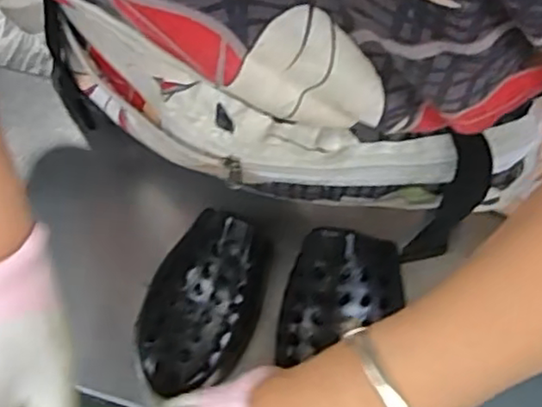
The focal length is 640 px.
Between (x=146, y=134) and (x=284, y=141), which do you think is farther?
(x=146, y=134)

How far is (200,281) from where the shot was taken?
1.424 ft

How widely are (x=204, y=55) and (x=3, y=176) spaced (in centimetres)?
11.5

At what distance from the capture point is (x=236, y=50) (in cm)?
23.3

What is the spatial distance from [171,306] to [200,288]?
0.077 ft

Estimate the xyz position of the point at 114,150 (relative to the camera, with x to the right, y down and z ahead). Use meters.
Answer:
(-0.135, -0.046, 0.545)

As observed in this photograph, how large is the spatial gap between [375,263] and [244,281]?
3.50 inches

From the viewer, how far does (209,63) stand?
0.235 metres

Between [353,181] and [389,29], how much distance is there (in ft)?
0.599

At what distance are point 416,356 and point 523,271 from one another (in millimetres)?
50

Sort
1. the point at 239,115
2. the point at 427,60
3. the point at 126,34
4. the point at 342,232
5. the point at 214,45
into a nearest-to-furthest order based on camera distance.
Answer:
1. the point at 427,60
2. the point at 214,45
3. the point at 126,34
4. the point at 239,115
5. the point at 342,232

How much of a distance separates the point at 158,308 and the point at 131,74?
0.541 ft

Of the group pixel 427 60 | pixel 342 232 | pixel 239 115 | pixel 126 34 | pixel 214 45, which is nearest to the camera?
pixel 427 60

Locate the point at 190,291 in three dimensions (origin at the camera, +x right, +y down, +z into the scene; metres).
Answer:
(-0.055, 0.059, 0.435)

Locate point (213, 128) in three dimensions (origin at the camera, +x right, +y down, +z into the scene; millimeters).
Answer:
(-32, -42, 354)

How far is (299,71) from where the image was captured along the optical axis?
0.790 ft

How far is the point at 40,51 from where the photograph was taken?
1.712ft

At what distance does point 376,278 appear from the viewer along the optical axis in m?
0.404

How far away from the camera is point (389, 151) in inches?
13.63

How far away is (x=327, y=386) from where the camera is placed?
0.251 metres

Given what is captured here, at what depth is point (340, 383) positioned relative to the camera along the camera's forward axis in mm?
250

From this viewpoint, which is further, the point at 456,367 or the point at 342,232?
the point at 342,232

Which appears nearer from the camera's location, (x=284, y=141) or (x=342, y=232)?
(x=284, y=141)
